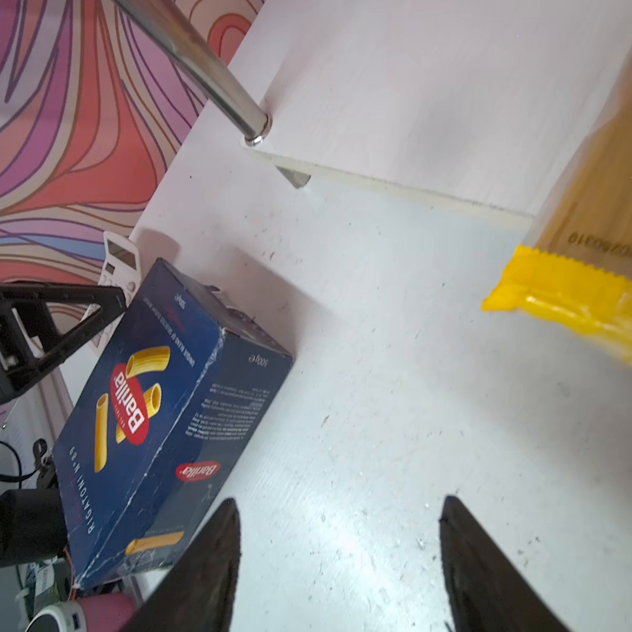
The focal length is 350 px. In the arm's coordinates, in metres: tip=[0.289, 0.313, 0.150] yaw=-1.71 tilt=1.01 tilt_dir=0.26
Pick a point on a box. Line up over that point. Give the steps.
Box: pixel (186, 378)
Where the gripper would land: (455, 499)
Offset right in the picture ≈ -0.154 m
Offset up in the picture ≈ 0.071 m
Picture right, in the arm's axes = (cos(yaw), sin(yaw)) = (cos(-1.71), sin(-1.71)) = (-0.139, -0.990)
Picture up, in the arm's axes = (-sin(yaw), cos(yaw)) = (0.990, -0.139)
Move = offset right × picture right + offset up × picture up = -0.154 × (-0.139, -0.990) + 0.071 × (0.990, -0.139) = (0.092, 0.143) m
Target = tip + move = (0.289, 0.313) + (0.092, 0.143) = (0.381, 0.456) m
Length of the move = √(0.092² + 0.143²) = 0.170 m
Lined up already (within 0.02 m)? 0.170 ≥ 0.02, so no
